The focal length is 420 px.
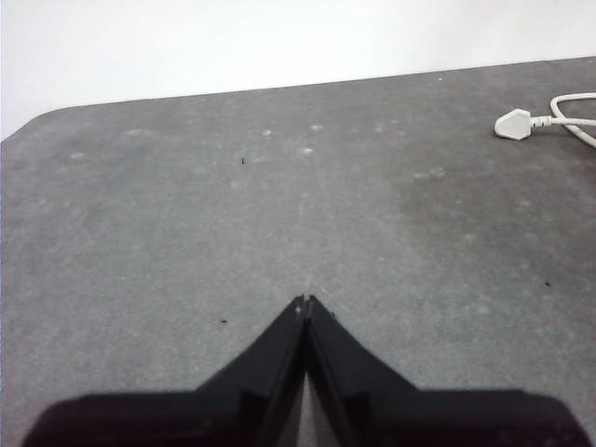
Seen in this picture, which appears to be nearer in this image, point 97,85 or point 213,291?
point 213,291

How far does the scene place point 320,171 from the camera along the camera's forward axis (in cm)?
44.5

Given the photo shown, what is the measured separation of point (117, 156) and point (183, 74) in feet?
0.767

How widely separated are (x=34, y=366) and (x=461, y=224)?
319 millimetres

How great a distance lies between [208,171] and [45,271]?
0.188m

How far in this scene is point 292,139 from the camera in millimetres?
521

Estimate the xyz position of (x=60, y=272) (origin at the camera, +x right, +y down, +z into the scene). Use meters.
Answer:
(-0.191, 0.038, 0.333)

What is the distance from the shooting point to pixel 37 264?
343mm

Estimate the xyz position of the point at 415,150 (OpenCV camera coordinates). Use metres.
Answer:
(0.123, -0.082, 0.471)

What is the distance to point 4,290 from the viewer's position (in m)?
0.320

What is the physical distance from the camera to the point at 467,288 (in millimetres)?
288

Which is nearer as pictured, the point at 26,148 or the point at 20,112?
the point at 26,148

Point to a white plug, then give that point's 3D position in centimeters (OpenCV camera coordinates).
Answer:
(514, 122), at (23.3, -11.3, 47.4)

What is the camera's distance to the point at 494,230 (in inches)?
13.42

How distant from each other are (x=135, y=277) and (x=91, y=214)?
121 mm

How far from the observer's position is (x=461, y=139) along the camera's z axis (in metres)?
0.488

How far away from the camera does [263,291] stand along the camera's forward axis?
0.299 meters

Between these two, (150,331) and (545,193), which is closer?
(150,331)
